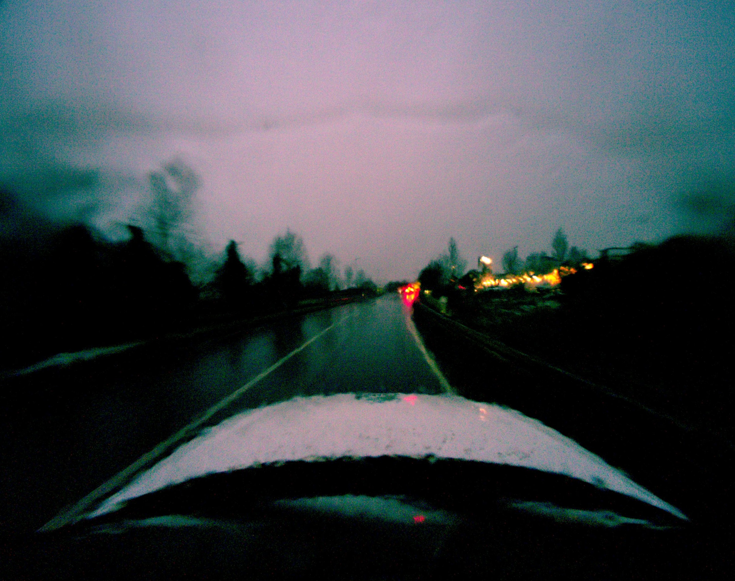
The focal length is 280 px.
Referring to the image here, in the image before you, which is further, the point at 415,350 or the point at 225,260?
the point at 225,260

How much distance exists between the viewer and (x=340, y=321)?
1396 cm

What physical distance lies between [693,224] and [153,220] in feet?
66.4

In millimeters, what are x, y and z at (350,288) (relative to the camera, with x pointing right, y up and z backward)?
(-4596, 183, -56743)

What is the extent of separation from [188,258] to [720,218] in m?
19.3

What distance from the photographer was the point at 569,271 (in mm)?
33271

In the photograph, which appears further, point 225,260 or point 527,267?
point 225,260

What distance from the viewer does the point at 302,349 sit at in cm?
727

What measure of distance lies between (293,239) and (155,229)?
47.9 ft

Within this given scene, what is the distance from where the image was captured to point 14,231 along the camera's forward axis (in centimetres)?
2022

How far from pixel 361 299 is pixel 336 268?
483 inches

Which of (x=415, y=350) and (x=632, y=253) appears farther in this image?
(x=632, y=253)

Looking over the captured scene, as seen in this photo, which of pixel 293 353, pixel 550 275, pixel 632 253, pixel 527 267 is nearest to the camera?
pixel 293 353

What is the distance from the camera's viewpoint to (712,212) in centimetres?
829

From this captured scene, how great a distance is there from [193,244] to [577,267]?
38.4 m

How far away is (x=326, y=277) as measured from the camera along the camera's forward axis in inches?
1637

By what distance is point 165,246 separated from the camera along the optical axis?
43.1 feet

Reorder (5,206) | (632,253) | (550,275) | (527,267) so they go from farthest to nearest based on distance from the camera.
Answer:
(527,267) → (550,275) → (5,206) → (632,253)

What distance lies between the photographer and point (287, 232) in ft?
89.2

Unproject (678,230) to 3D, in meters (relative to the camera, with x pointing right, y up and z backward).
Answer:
(10.42, 1.95, -9.37)

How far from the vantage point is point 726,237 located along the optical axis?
6.69 metres

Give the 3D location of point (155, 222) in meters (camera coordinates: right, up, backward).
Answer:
(-9.27, 2.80, -11.73)

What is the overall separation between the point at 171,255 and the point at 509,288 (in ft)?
179
